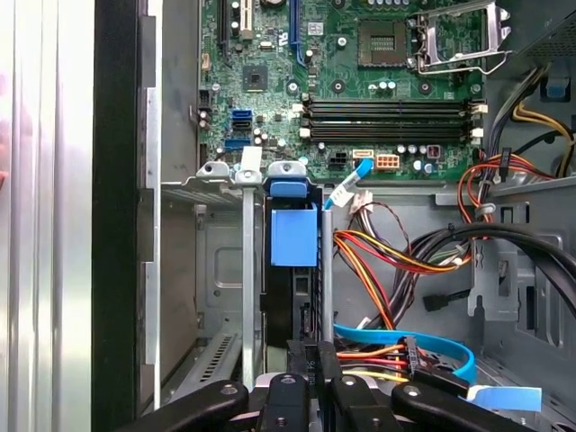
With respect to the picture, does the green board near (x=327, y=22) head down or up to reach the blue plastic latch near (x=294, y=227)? Down.
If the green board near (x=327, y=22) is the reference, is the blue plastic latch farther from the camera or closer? Closer.
